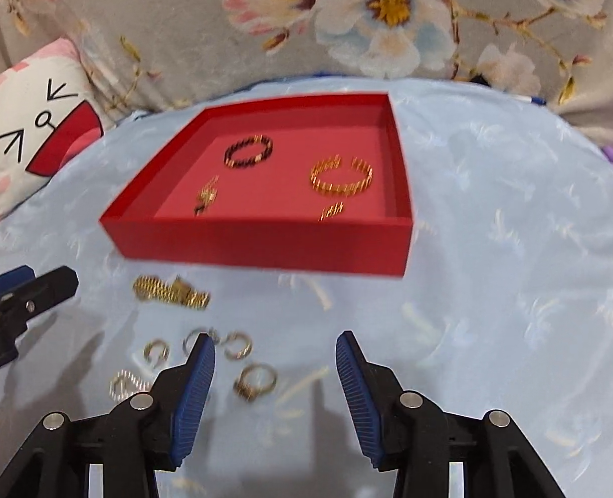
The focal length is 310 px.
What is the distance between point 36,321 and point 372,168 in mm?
363

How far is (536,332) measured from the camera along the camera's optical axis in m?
0.159

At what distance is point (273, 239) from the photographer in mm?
199

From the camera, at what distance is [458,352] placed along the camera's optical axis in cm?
16.0

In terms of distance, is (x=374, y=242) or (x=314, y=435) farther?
(x=374, y=242)

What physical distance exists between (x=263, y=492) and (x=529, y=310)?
0.198 meters

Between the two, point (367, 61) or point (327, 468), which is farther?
point (367, 61)

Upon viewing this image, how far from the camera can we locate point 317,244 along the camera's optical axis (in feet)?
0.643

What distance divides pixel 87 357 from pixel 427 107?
1.528ft

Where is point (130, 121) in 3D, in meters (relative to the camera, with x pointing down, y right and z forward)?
(-0.288, -0.378, 0.560)

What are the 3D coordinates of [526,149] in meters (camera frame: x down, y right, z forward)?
(-0.127, 0.279, 0.305)

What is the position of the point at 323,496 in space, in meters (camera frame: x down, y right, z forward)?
(0.116, 0.011, 0.113)

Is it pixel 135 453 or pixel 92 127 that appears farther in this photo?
pixel 92 127

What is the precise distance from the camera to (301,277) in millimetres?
215

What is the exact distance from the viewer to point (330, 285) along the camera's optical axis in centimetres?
20.8

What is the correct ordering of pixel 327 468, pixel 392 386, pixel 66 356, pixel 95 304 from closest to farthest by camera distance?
1. pixel 392 386
2. pixel 327 468
3. pixel 66 356
4. pixel 95 304

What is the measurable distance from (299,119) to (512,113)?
0.986 feet

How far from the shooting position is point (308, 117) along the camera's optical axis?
0.371 meters

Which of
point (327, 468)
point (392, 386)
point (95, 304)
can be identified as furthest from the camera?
point (95, 304)

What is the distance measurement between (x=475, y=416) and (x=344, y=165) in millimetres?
254

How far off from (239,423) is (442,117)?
40.0 centimetres

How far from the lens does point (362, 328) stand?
18.1 centimetres

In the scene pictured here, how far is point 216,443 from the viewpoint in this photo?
0.446ft
